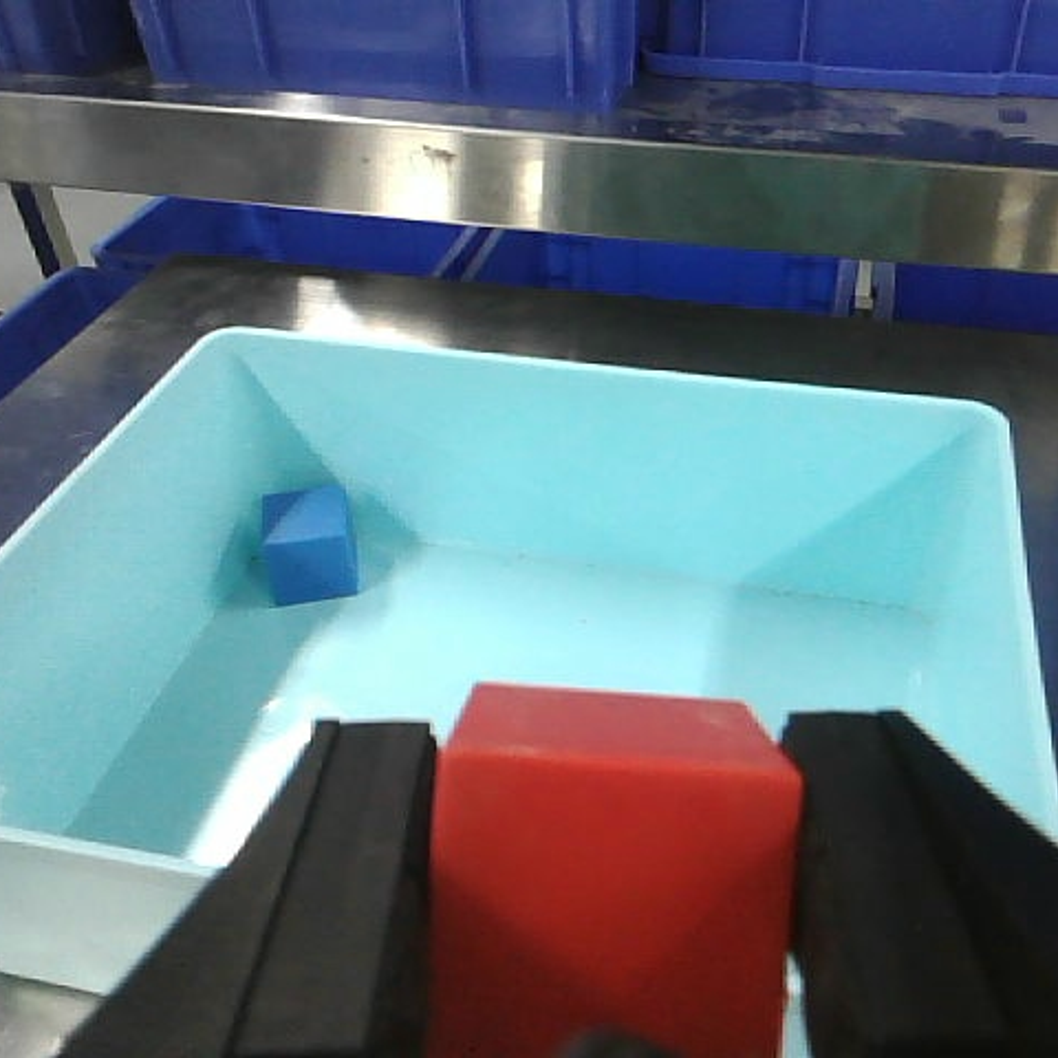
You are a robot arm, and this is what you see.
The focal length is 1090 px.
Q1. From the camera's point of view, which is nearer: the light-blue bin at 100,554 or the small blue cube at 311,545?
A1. light-blue bin

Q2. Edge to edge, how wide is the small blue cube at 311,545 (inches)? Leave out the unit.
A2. 1.5

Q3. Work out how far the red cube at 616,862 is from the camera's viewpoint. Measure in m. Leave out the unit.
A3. 0.098

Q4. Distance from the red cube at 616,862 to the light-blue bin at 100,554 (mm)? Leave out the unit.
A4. 337

